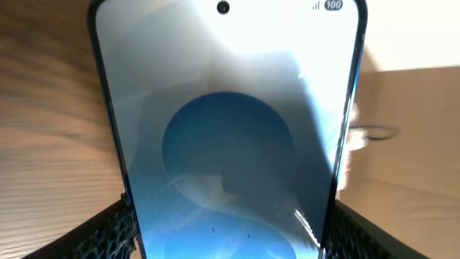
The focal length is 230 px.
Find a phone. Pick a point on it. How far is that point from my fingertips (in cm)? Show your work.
Where the fingertips would meet: pixel (229, 212), depth ≈ 9.5 cm
Phone: pixel (228, 73), depth ≈ 7.1 cm
Forward = object depth - fingertip depth = 7.1 - 9.5 = -2.4 cm
Right of the fingertips ≈ 0.0 cm
Down from the fingertips ≈ -5.1 cm
Straight-line distance = √(forward² + right² + down²) = √((-2.4)² + 0.0² + (-5.1)²) = 5.6 cm
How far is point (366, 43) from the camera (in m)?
0.699
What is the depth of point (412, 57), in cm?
75.1
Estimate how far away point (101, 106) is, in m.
0.173
